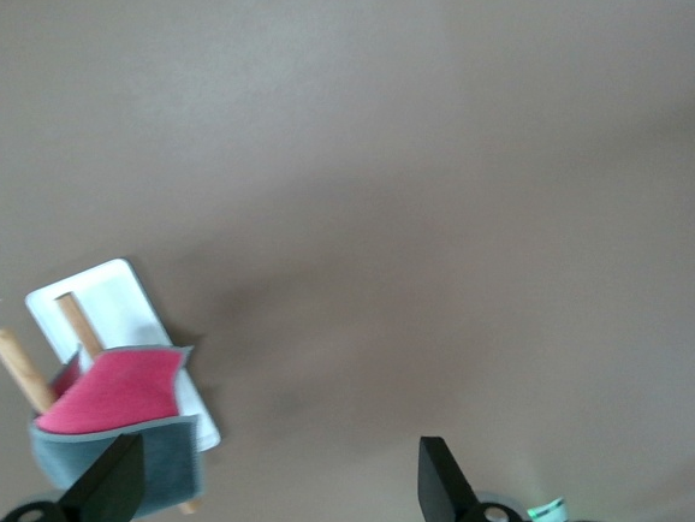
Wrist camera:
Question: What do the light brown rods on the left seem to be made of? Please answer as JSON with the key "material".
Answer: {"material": "wood"}

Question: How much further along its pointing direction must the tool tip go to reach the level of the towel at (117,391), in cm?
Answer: 20.0 cm

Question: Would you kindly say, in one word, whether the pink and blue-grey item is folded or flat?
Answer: Folded

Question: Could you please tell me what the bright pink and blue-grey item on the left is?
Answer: It appears to be a two-toned piece of cloth.

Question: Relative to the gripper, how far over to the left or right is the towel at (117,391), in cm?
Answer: left 14.7 cm

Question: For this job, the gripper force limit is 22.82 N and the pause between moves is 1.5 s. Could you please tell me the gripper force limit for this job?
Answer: 22.82 N

